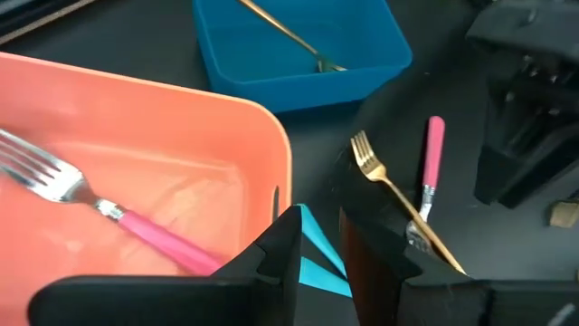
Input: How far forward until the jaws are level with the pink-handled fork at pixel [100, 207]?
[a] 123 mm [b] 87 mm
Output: b
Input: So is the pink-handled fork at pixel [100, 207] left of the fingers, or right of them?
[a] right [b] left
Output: b
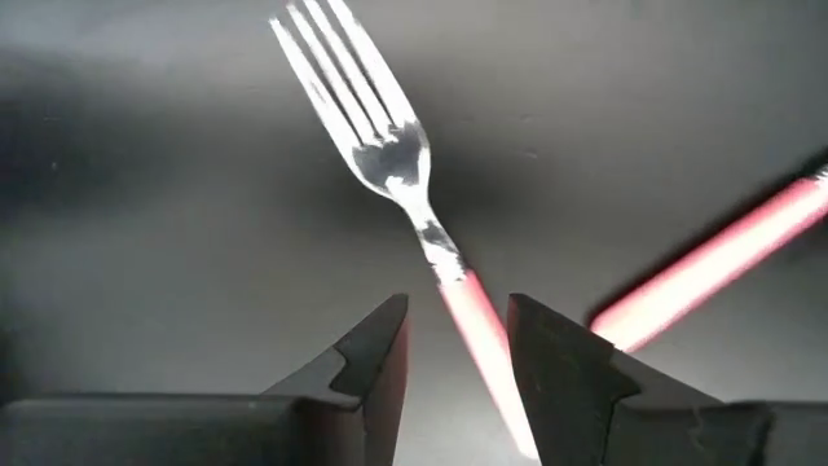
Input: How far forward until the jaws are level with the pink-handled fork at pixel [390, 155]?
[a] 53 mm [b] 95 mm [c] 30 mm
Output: a
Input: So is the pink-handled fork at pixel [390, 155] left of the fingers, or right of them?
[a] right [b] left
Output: b
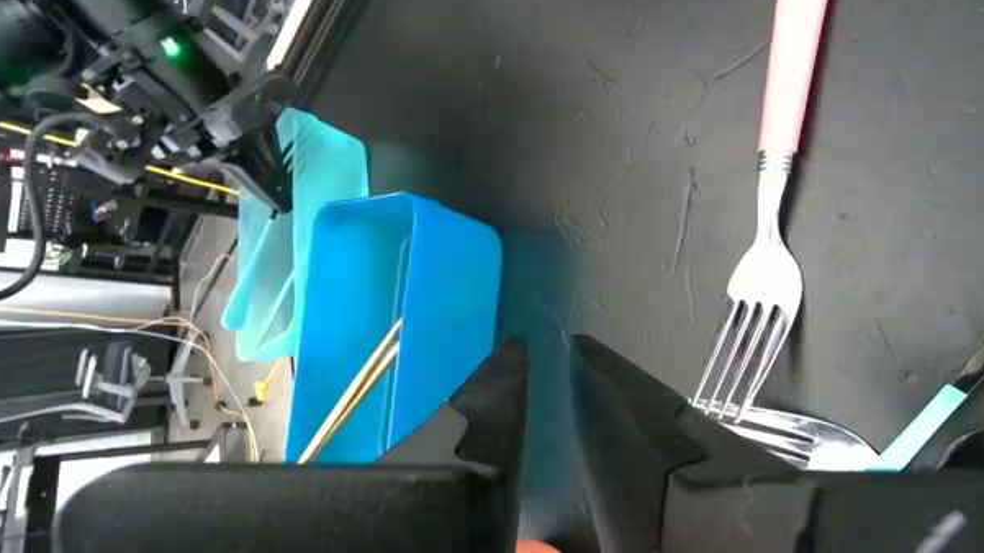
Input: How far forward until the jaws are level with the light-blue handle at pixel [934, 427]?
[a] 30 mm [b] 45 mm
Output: a
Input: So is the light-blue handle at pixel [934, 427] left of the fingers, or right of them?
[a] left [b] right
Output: b
